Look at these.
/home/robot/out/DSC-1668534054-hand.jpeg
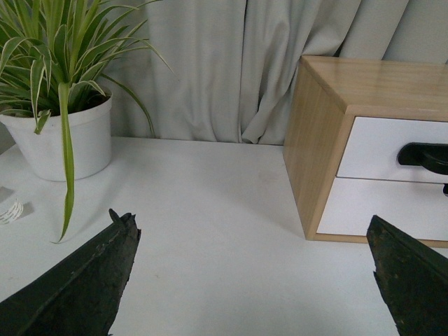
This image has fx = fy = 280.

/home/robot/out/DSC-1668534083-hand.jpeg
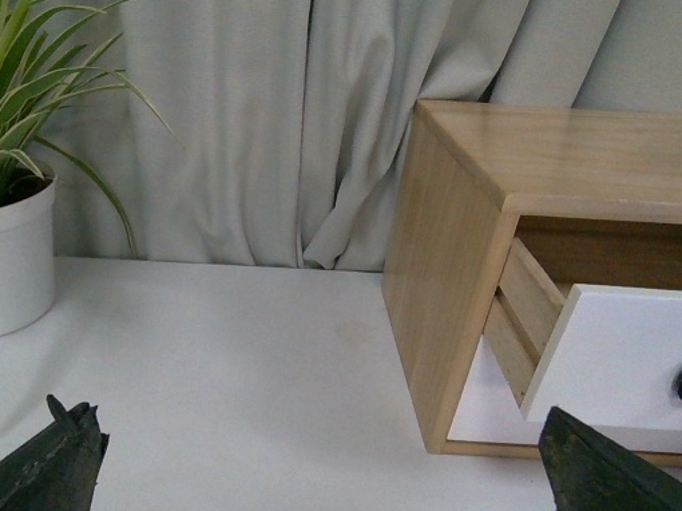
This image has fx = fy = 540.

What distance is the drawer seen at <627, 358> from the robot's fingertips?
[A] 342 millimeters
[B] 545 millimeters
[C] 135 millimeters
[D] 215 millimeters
D
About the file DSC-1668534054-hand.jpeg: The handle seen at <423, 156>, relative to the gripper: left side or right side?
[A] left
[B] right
B
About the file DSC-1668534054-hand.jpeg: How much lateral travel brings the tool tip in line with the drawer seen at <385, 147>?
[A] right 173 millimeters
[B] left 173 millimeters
A
